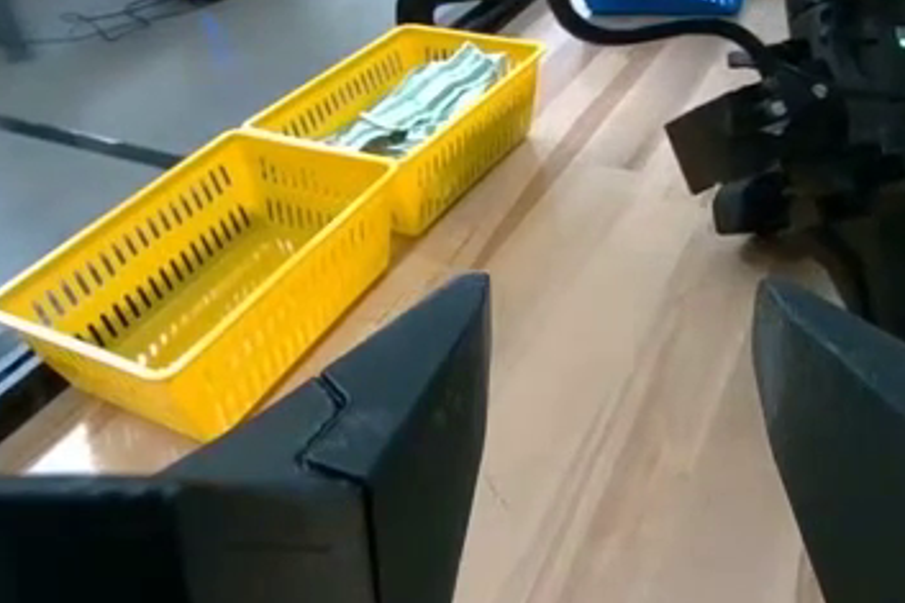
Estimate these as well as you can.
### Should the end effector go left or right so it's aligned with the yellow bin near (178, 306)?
left

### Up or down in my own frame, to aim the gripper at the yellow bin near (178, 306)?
down

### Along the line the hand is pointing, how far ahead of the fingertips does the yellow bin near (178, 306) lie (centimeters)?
27.1

